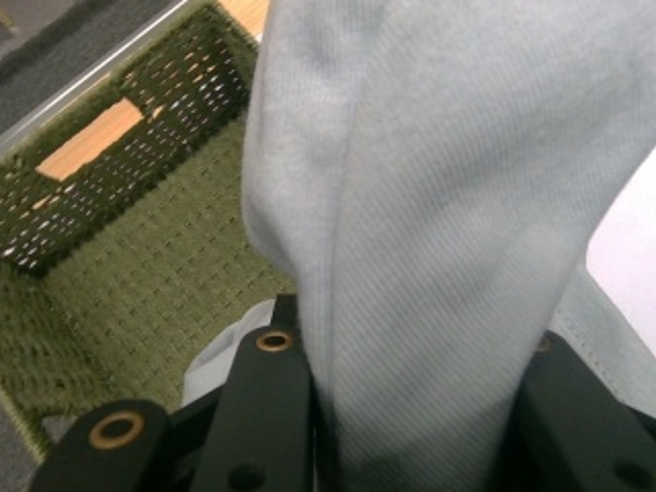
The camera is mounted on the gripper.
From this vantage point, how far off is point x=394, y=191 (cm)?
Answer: 6.2
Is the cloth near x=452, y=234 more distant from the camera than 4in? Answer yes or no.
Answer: no
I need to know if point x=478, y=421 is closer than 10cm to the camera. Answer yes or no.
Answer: yes
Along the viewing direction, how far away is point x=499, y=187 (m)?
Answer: 0.062
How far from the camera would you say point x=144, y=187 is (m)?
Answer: 0.398
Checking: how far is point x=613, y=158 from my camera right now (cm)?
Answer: 6.2
